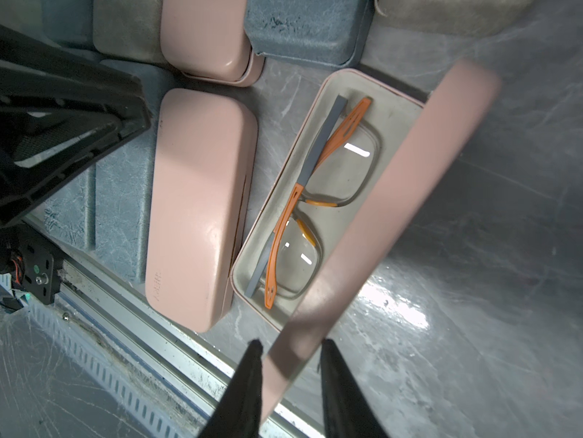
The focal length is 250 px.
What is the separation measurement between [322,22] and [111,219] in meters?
0.209

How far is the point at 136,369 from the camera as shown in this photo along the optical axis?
0.865 feet

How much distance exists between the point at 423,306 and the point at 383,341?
0.035 m

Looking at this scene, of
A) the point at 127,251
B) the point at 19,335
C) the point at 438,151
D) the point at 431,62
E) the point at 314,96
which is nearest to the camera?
the point at 438,151

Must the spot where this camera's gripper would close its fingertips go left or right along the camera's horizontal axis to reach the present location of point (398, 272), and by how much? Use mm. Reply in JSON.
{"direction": "right", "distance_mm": 72}

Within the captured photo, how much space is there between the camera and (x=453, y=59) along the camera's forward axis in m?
0.136

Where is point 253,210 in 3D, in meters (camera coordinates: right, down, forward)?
(-0.029, -0.007, 0.189)

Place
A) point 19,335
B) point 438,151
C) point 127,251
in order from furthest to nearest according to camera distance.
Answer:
point 19,335 > point 127,251 > point 438,151

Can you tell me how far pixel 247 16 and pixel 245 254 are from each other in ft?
0.467

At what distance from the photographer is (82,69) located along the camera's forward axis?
107mm

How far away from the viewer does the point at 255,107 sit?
0.177 meters

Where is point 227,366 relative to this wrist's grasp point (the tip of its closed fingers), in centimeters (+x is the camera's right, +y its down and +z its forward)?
(-5.5, 7.5, 12.5)

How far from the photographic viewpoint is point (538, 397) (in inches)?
5.70

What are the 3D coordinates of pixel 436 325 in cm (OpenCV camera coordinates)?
(8.9, 6.1, 15.7)

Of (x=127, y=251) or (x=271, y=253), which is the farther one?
(x=127, y=251)

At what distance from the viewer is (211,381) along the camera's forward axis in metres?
0.229

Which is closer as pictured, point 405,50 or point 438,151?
point 438,151

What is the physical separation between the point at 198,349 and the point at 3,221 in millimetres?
173

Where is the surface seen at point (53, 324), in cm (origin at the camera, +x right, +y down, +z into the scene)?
(-31.8, 13.1, 31.4)

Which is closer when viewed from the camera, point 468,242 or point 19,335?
point 468,242

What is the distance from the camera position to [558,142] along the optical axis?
127 mm

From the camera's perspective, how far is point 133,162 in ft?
0.598

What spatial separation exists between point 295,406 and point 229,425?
0.171 meters

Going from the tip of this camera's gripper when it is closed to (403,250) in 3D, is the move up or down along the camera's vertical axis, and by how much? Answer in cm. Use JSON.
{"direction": "up", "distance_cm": 3.0}

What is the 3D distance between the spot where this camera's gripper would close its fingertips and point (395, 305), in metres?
0.099

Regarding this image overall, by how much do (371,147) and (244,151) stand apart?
8.2cm

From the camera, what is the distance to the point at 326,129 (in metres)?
0.144
